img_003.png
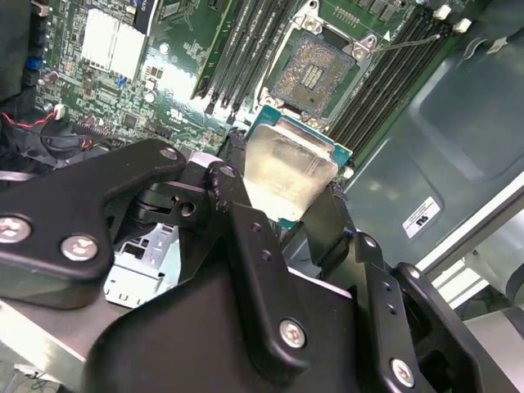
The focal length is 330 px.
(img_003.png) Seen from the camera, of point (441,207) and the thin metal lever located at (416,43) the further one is the thin metal lever located at (416,43).
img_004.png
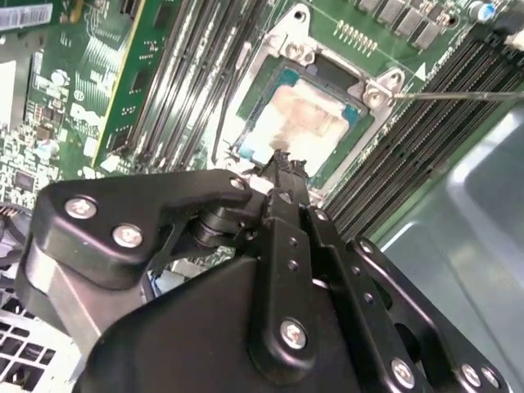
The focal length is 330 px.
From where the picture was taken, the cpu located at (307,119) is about 0.165m away.
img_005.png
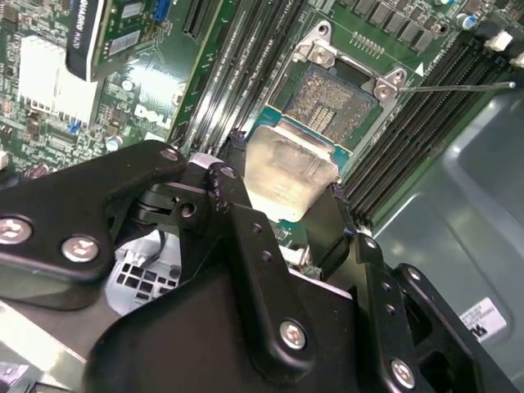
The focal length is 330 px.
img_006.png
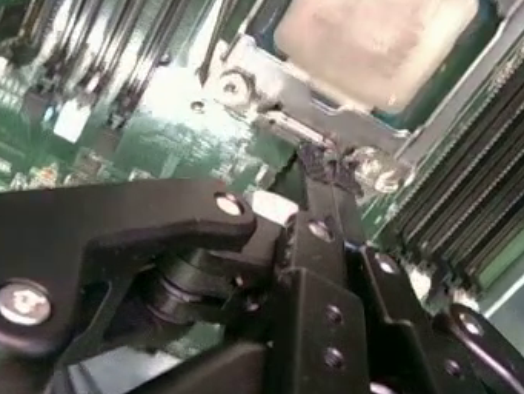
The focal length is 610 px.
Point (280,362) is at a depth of 0.079m.
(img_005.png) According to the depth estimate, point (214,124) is 0.218m from the camera.
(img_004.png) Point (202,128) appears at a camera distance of 0.177m.
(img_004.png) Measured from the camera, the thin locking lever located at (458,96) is 0.160m away.
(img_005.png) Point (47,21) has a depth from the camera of 0.186m.
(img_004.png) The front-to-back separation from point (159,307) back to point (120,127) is 0.095m.
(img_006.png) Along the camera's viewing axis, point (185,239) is 0.101m out.
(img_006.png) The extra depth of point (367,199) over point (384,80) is 0.026m.
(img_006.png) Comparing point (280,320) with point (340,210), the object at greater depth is point (340,210).
